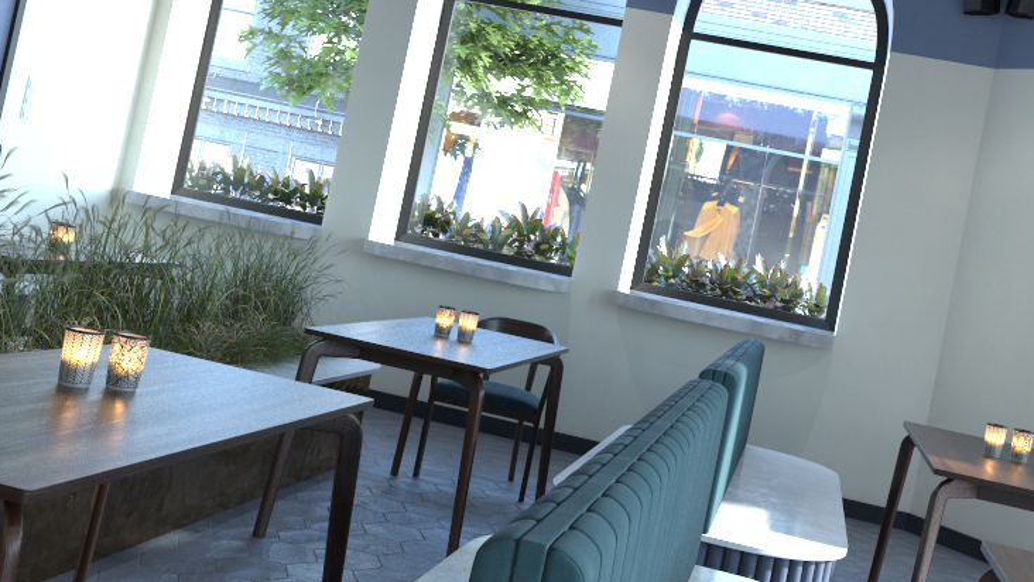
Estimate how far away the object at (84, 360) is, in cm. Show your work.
Endpoints: (85, 326), (76, 387)
Real size ≈ 12.9 cm
Size in the image = √((85 − 76)² + (387 − 326)²) = 62 px
Focal length ≈ 1250 px
Depth = focal length × real size / size in the image = 1250 × 12.9 / 62 = 260.1 cm
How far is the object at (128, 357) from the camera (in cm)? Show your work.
Endpoints: (132, 331), (122, 391)
Real size ≈ 12.9 cm
Size in the image = √((132 − 122)² + (391 − 331)²) = 61 px
Depth = focal length × real size / size in the image = 1250 × 12.9 / 61 = 264.3 cm
